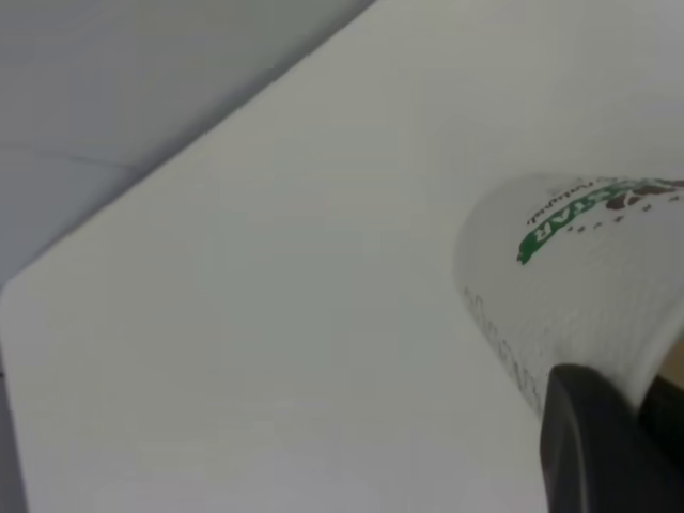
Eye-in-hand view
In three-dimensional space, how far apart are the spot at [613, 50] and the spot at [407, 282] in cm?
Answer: ~14.4 centimeters
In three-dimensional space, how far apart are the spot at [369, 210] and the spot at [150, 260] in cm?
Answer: ~17.5 centimeters
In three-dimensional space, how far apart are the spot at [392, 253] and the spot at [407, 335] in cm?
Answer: ~4.4 centimeters
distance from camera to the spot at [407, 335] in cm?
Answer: ~34.0 centimeters
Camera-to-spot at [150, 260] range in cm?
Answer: ~44.8 centimeters
